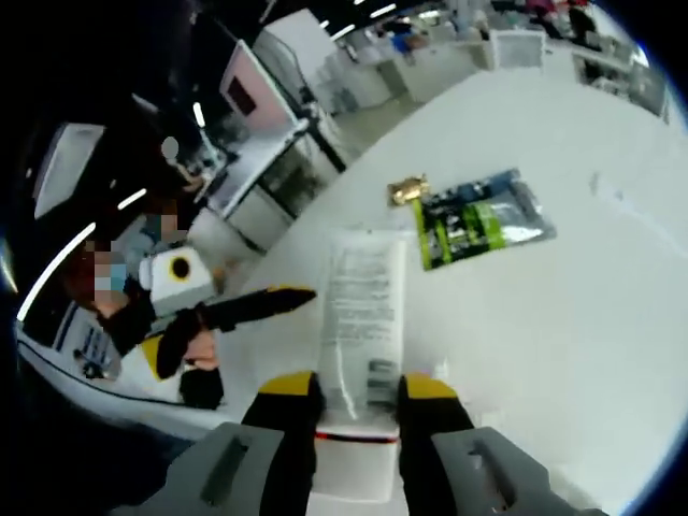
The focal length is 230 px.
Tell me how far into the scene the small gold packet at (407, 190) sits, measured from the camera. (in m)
0.320
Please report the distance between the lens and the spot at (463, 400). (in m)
0.150
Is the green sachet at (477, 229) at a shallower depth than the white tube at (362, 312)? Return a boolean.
False
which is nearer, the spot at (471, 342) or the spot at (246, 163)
spot at (471, 342)
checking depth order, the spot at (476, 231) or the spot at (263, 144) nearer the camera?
spot at (476, 231)
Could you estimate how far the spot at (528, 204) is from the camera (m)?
0.205
